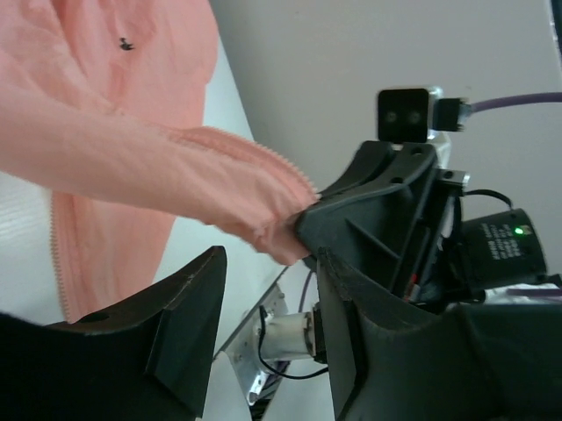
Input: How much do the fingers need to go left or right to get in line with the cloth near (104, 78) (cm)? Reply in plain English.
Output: 16.6 centimeters left, more or less.
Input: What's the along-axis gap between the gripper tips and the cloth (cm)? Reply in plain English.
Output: Looks like 22.6 centimeters.
